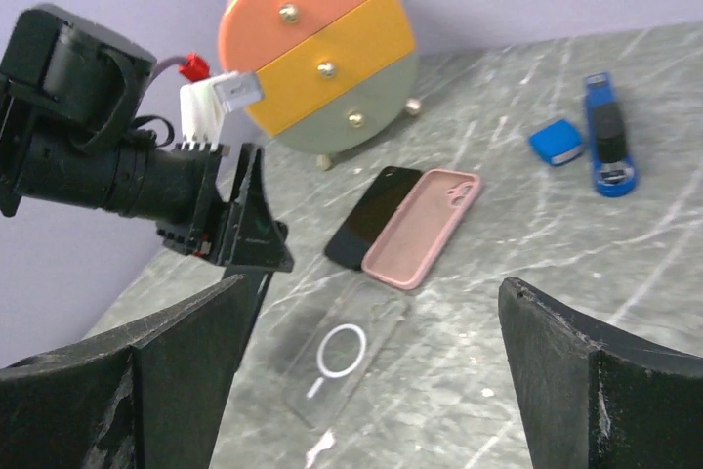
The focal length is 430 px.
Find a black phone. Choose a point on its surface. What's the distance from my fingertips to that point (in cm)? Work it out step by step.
Where the fingertips would meet: pixel (374, 286), depth ~ 14.9 cm
Black phone: pixel (361, 227), depth ~ 50.7 cm
Ahead = object depth - fingertip depth = 50.7 - 14.9 = 35.8 cm
Right of the fingertips ~ -3.0 cm
Down from the fingertips ~ -2.5 cm
Distance = sqrt(ahead**2 + right**2 + down**2) = sqrt(35.8**2 + (-3.0)**2 + (-2.5)**2) = 36.0 cm
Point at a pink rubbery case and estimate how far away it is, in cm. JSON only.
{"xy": [402, 254], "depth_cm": 45.3}
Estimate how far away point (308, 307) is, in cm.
47.2
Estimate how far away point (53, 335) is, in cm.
64.4
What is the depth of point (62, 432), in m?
0.06
